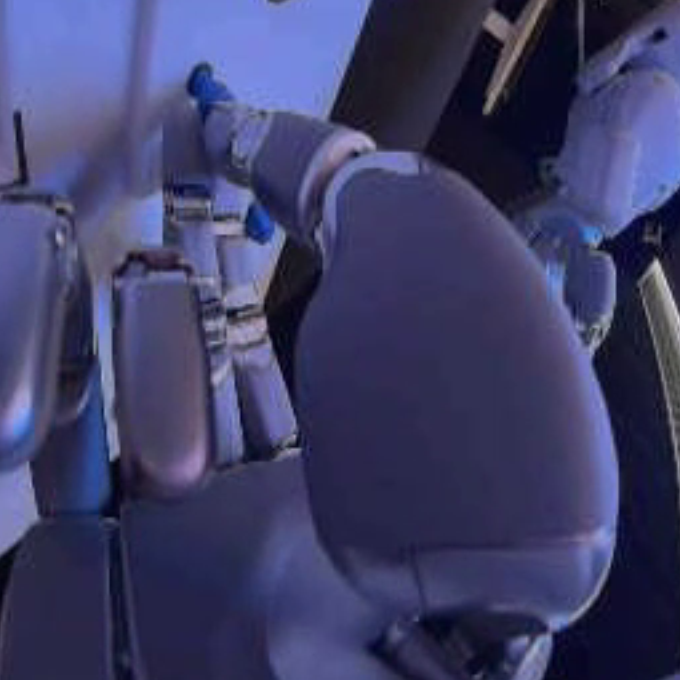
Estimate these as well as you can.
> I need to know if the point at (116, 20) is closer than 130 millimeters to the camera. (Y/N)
Y
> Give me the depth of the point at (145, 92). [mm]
Estimated at 96 millimeters.
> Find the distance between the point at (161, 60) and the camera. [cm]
The camera is 9.3 centimeters from the point at (161, 60).
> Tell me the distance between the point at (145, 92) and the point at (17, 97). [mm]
Around 45 millimeters, point to point.
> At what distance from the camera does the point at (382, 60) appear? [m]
Around 0.242 meters.
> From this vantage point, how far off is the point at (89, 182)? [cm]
I'd say 10.0 centimeters.
